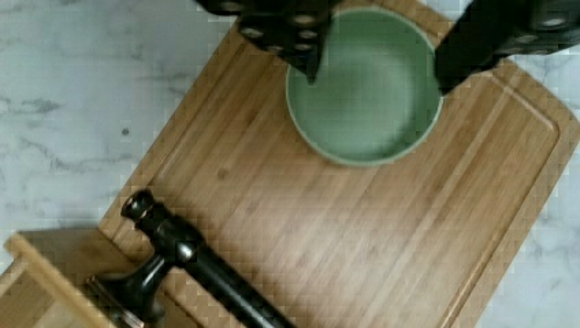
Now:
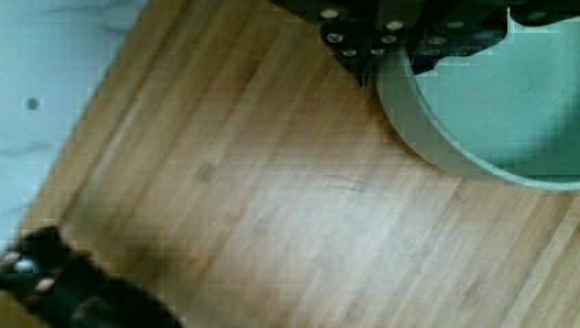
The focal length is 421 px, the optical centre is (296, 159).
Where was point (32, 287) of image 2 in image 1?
[138, 214]
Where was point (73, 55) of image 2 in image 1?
[151, 105]
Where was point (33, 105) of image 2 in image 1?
[125, 133]
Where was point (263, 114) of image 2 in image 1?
[257, 142]
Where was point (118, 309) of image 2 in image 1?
[176, 227]
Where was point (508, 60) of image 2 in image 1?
[393, 119]
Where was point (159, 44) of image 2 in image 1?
[201, 101]
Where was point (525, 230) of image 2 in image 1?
[407, 217]
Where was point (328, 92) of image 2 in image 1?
[295, 132]
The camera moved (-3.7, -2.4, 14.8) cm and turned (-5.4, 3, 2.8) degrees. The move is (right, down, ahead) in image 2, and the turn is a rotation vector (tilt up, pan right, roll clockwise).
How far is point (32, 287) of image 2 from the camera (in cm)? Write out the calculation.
Match in image 1: (138, 214)
Lens distortion: small
Corrected for the turn = (138, 214) rotated by (5.4, -3, -2.8) degrees = (116, 183)
Shift in y = 183 - 287 = -104 px
Pixels from centre = 183 - 159 = 24 px
Depth = (focal length · move down - pixels from centre · move ahead) / shift = (421 · (-2.4) - 24 · 14.8) / (-104) = (-1010.4 - 355.2) / (-104) = -1365.6 / (-104) = 13.1 cm
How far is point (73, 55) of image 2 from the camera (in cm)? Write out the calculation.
Match in image 1: (151, 105)
Lens distortion: small
Corrected for the turn = (151, 105) rotated by (5.4, -3, -2.8) degrees = (120, 71)
Shift in x = 120 - 73 = 47 px
Pixels from centre = 120 - 296 = -176 px
Depth = (focal length · move right - pixels from centre · move ahead) / shift = (421 · (-3.7) - (-176) · 14.8) / 47 = (-1557.7 - (-2604.8)) / 47 = 1047.1 / 47 = 22.3 cm
